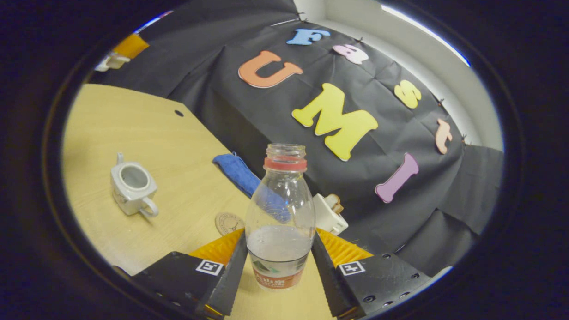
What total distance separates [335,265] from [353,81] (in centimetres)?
93.8

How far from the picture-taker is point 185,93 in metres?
0.758

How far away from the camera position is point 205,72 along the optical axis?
74.5cm

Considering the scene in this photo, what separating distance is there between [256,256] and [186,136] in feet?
1.925

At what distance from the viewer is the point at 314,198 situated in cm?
60.7

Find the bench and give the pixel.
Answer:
(105, 114)

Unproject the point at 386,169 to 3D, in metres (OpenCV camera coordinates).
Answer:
(0.515, 0.049, 0.615)

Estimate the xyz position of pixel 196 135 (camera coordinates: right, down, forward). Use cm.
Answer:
(-39.9, -13.0, 58.5)

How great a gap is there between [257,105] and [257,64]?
0.357 m

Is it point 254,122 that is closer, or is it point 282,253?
point 282,253

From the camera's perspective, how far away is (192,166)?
387 millimetres

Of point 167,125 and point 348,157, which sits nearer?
point 167,125

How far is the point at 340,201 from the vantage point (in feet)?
2.180

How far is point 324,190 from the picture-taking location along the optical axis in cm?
67.2

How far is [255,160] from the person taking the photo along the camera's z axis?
0.704 meters

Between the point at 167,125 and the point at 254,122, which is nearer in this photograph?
the point at 167,125

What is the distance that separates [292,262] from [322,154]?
61.4 cm

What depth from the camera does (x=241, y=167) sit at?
22.46 inches
